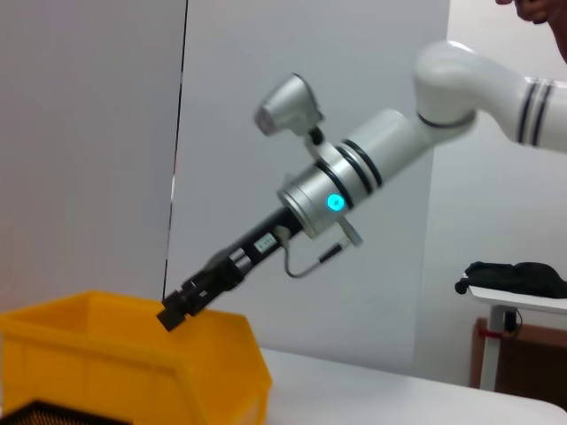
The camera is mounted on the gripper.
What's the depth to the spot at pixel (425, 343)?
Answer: about 106.8 in
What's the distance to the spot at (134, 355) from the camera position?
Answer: about 16.7 in
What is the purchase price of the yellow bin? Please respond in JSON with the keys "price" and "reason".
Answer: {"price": null, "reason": "The price cannot be determined from the photo."}
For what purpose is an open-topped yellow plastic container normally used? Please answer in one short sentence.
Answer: It is normally used for holding and storing items.
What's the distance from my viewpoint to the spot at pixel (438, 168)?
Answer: about 105.6 in
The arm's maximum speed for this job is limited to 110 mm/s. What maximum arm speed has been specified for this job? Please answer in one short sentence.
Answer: The specified maximum arm speed is 110 mm/s.
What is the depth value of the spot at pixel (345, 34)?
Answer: about 32.1 in
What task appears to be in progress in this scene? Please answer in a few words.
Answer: A robot arm reaching towards a bin.
